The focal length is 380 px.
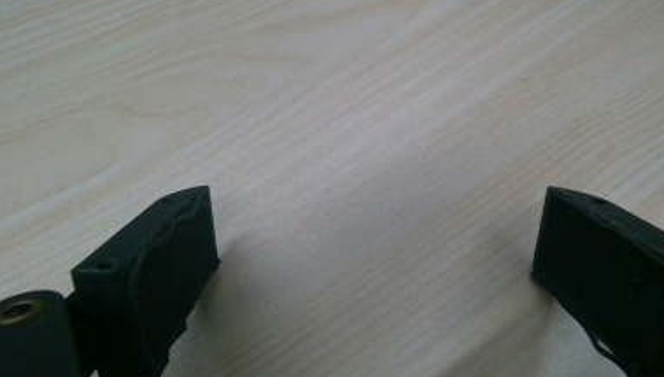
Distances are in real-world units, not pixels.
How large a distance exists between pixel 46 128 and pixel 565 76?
176 mm

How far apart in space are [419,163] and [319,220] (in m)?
0.035

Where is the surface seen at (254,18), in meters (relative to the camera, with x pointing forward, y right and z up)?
(0.147, -0.030, 0.066)

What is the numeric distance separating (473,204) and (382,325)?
0.043 metres

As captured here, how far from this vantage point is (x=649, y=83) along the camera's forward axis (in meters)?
0.127

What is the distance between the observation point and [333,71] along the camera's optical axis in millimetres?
133

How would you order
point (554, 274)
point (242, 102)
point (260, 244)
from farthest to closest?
point (242, 102) → point (260, 244) → point (554, 274)

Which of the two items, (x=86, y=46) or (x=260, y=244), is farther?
(x=86, y=46)

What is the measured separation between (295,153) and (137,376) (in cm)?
7.2

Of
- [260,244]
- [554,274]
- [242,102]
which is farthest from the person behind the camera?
[242,102]

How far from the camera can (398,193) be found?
111 millimetres

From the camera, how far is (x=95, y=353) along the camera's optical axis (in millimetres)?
63

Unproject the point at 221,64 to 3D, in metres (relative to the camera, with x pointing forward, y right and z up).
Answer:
(0.137, -0.039, 0.044)

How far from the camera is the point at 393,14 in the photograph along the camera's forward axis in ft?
0.479

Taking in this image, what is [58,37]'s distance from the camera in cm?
14.5

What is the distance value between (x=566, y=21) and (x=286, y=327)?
149mm

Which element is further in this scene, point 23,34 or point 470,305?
point 23,34

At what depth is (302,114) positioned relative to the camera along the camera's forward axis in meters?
0.125

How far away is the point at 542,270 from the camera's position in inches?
3.63

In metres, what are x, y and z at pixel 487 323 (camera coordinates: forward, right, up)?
(0.094, 0.039, -0.034)

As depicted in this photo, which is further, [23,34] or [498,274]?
[23,34]

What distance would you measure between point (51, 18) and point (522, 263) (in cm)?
18.9

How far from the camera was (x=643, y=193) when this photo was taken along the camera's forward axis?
10.9 centimetres
